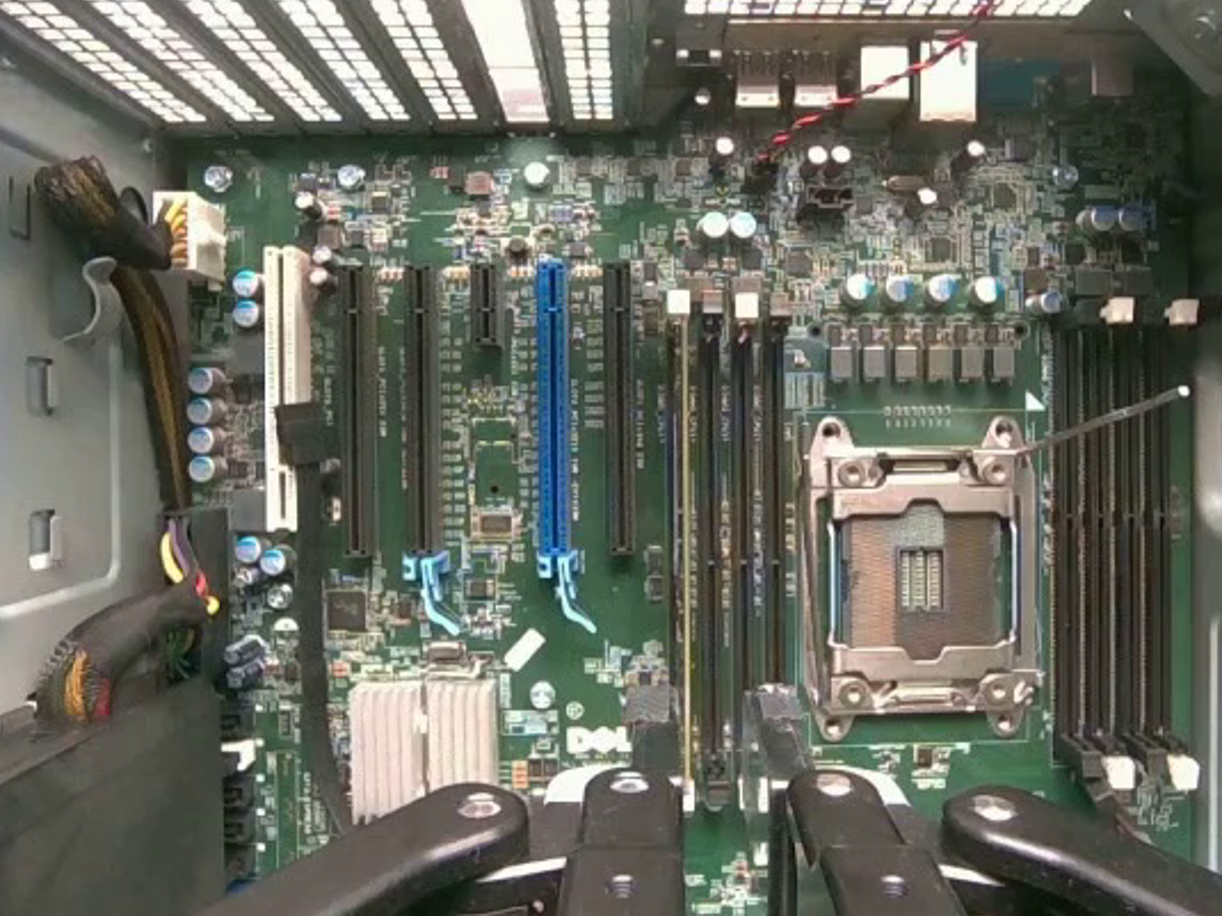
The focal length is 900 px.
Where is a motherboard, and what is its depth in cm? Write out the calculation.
Position in the image: (690, 400)
Opposite edges: (235, 572), (1189, 494)
Span in pixels = sqrt((1189 - 235)**2 + (572 - 494)**2) = 957 px
Actual span ~ 30.4 cm
Depth = focal length * actual span / span in pixels = 900 * 30.4 / 957 = 28.6 cm
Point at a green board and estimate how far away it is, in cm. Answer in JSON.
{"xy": [629, 199], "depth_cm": 28.7}
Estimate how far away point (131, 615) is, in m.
0.219
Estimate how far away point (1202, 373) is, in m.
0.291
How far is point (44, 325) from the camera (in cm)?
22.5
